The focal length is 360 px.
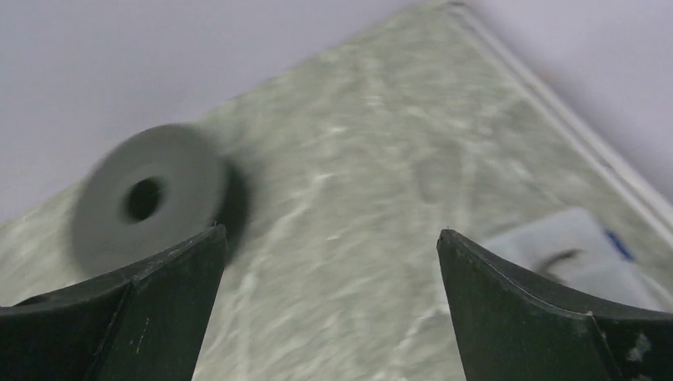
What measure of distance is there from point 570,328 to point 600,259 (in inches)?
10.70

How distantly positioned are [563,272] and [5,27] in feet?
1.864

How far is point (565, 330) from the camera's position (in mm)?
62

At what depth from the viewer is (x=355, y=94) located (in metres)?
0.471

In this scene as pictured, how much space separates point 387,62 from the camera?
48.0 centimetres

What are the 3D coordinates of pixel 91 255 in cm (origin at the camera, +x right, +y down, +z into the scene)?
(-26.0, 6.9, 38.5)

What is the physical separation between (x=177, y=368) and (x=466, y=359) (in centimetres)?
9.0

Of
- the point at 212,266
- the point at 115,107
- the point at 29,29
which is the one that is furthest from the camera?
the point at 115,107

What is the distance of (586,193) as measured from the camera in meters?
0.338

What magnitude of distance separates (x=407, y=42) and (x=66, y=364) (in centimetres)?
50.2

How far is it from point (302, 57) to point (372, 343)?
393mm

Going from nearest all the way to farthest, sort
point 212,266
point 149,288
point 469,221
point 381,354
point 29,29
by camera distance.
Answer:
1. point 149,288
2. point 212,266
3. point 381,354
4. point 469,221
5. point 29,29

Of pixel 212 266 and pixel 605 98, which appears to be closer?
pixel 212 266

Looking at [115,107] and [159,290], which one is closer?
[159,290]

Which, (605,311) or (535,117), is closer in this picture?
(605,311)

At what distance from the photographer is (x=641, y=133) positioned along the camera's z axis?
0.345 metres

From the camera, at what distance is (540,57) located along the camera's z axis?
42.7 centimetres

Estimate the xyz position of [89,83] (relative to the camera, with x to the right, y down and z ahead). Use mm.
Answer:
(-303, -131, 446)

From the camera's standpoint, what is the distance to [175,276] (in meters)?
0.107

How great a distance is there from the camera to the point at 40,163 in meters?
0.504

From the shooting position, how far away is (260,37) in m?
0.479

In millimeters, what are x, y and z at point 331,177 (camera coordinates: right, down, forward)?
(-6, -16, 425)

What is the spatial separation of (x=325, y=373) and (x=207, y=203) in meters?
0.202
